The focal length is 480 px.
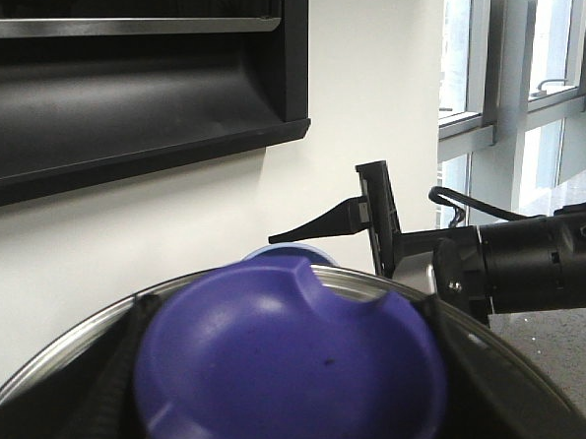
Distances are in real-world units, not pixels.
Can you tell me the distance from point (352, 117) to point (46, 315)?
45.4 centimetres

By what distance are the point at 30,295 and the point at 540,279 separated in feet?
1.362

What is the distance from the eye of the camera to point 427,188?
876 millimetres

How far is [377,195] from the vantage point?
32.1 cm

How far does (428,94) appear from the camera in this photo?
2.622 ft

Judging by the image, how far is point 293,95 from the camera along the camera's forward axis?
515 millimetres

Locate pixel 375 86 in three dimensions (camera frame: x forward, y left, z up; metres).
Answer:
(0.705, -0.121, 0.196)

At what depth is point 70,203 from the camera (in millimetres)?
451

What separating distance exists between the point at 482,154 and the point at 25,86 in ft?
5.426

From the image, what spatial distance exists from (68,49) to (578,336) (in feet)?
2.336

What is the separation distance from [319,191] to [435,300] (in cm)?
58.9

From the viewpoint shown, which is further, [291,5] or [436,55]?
[436,55]

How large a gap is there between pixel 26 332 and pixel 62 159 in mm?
179

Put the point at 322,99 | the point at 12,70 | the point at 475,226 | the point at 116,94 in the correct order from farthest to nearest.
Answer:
the point at 322,99 > the point at 116,94 > the point at 12,70 > the point at 475,226

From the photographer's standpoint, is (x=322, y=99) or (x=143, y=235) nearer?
(x=143, y=235)

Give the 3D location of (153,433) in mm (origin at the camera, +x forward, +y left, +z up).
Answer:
(75, 21, -32)

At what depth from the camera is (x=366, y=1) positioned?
0.644 m

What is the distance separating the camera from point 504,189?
1.743 m

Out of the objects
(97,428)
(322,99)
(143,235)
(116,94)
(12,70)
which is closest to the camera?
(97,428)

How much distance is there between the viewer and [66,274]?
465 millimetres

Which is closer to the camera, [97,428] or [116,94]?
[97,428]

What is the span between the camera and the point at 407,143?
2.614ft

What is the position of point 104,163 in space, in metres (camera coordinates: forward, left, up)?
(0.394, 0.153, 0.045)
